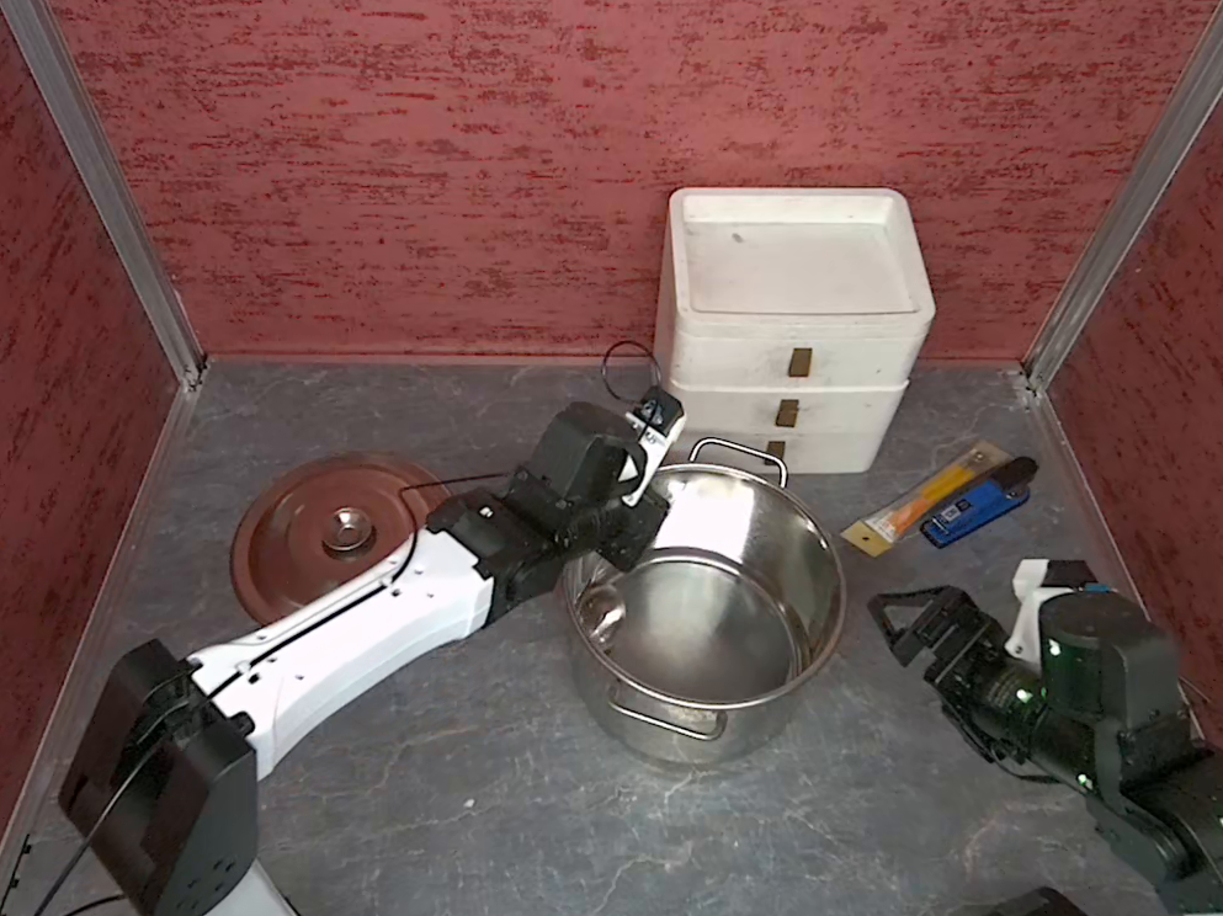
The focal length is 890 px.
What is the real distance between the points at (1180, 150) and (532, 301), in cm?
76.8
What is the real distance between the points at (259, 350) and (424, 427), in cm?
29.2
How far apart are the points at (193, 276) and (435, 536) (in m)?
0.764
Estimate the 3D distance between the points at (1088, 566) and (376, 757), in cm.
65.8
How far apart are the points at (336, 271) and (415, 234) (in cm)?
12.5
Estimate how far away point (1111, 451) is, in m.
1.119
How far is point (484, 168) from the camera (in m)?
1.038
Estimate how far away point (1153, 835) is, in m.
0.474
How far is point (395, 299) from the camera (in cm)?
118.6
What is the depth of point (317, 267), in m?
1.148
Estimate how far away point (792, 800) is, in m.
0.862
